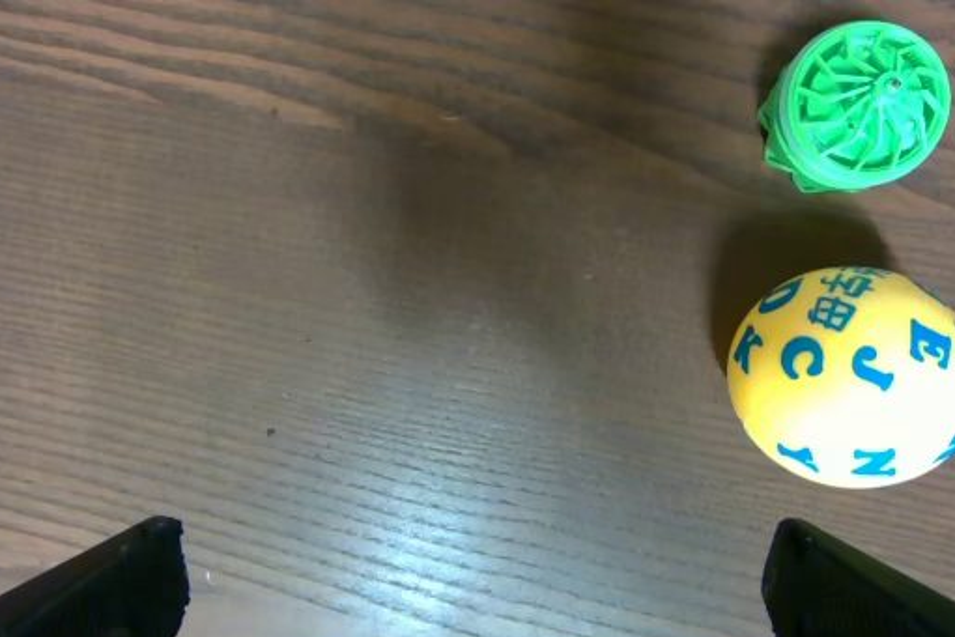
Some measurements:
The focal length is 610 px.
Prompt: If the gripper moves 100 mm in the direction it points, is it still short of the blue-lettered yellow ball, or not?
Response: no

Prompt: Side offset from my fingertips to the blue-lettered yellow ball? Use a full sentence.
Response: The sideways correction needed to align the end effector with the blue-lettered yellow ball is 102 mm to the right.

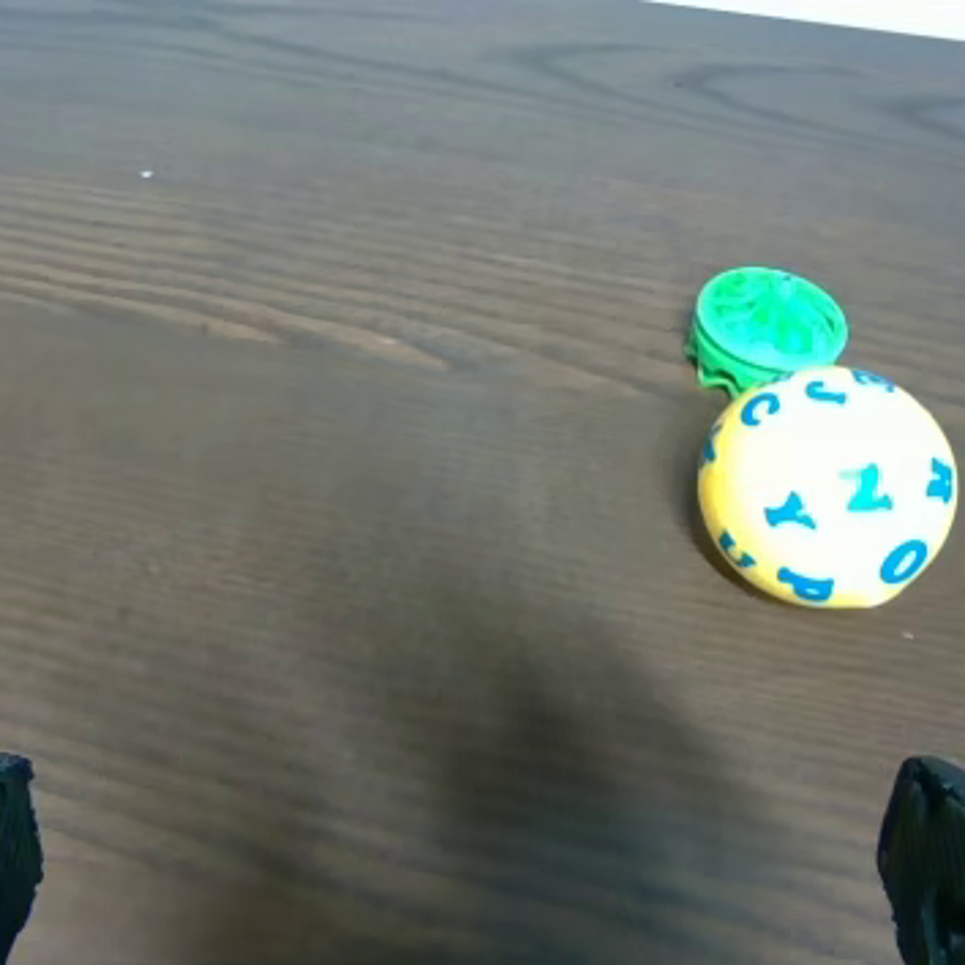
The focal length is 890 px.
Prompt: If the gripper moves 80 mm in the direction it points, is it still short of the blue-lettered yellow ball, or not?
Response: yes

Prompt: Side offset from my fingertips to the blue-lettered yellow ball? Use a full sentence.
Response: The sideways correction needed to align the end effector with the blue-lettered yellow ball is 93 mm to the right.

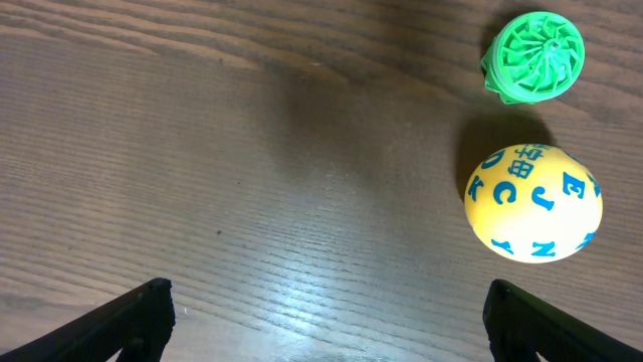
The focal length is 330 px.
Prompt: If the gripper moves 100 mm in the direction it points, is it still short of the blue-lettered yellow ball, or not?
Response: no

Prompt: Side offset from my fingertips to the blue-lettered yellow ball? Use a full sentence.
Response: The sideways correction needed to align the end effector with the blue-lettered yellow ball is 102 mm to the right.

